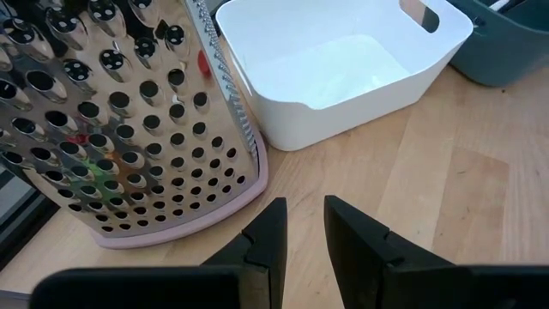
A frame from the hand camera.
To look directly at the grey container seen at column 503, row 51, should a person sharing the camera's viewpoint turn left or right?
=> Right.
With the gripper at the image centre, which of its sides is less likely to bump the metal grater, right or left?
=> Right.
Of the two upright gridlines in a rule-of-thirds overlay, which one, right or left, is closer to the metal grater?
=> Left.
